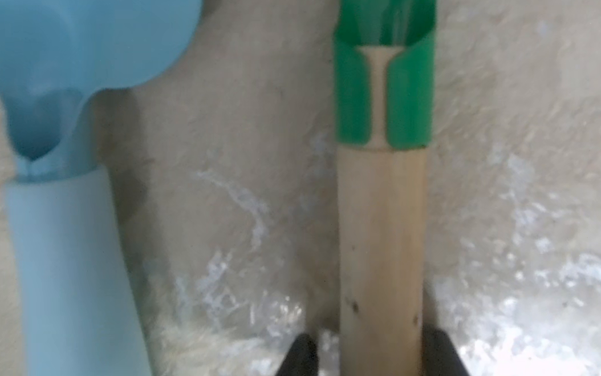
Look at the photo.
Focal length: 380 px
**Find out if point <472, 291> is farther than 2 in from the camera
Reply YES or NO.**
YES.

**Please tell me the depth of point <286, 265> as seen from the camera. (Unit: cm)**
9.5 cm.

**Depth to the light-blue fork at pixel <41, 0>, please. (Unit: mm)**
87 mm.

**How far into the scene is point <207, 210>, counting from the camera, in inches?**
3.8 in.

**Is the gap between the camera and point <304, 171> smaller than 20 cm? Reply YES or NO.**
YES.

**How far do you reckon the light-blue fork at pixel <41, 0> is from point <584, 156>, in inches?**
4.7 in.

